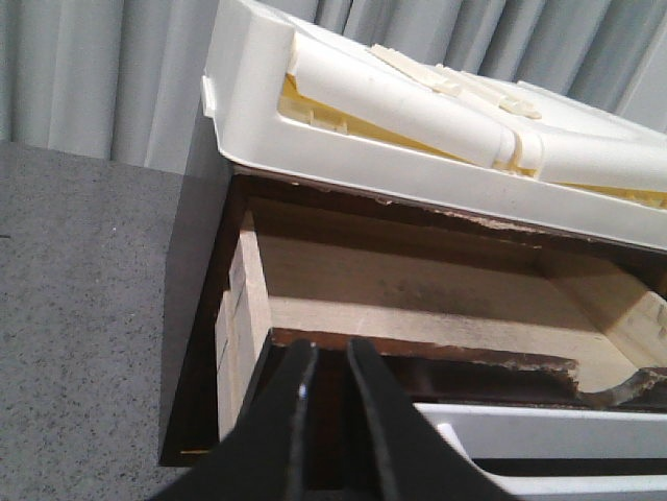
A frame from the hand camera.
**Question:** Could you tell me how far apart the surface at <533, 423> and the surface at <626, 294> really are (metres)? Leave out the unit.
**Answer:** 0.231

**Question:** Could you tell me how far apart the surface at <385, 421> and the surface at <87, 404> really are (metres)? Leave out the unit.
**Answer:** 0.346

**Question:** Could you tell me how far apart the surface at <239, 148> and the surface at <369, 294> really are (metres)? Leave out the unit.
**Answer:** 0.154

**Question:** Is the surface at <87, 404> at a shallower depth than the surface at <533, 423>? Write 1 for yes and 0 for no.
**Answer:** 0

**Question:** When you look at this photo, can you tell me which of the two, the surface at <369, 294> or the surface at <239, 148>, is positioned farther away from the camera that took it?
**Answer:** surface at <369, 294>

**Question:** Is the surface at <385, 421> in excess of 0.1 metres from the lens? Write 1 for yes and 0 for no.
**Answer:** 0

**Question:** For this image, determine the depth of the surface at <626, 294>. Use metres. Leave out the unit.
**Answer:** 0.400

